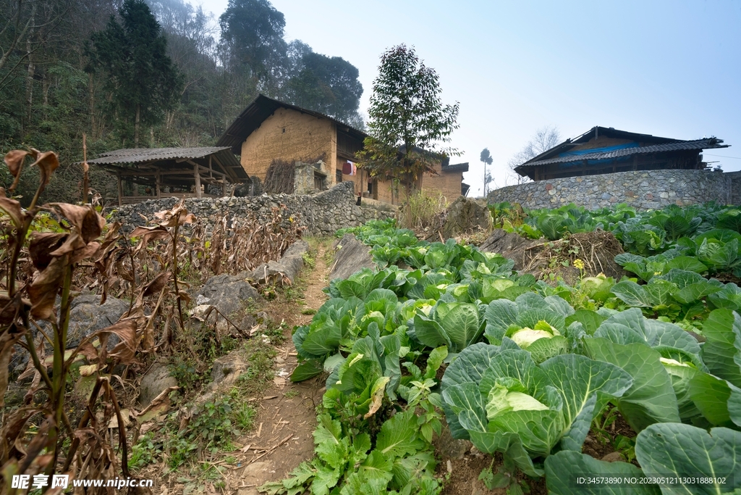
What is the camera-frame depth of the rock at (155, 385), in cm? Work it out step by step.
Opposite edges: (139, 401), (174, 376)
Physical span parallel to the image plane ≈ 27.0 cm
Apparent span = √((174 - 139)² + (401 - 376)²) = 43 px
Focal length ≈ 320 px
Depth = focal length × physical span / apparent span = 320 × 27.0 / 43 = 200.9 cm
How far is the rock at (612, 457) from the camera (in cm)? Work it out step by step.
Opposite edges: (601, 459), (625, 458)
Physical span parallel to the image plane ≈ 5.9 cm
Apparent span = √((625 - 601)² + (459 - 458)²) = 24 px
Depth = focal length × physical span / apparent span = 320 × 5.9 / 24 = 78.7 cm
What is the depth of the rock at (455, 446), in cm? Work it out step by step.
Opposite edges: (441, 432), (469, 451)
Physical span parallel to the image plane ≈ 12.3 cm
Apparent span = √((469 - 441)² + (451 - 432)²) = 34 px
Depth = focal length × physical span / apparent span = 320 × 12.3 / 34 = 115.8 cm
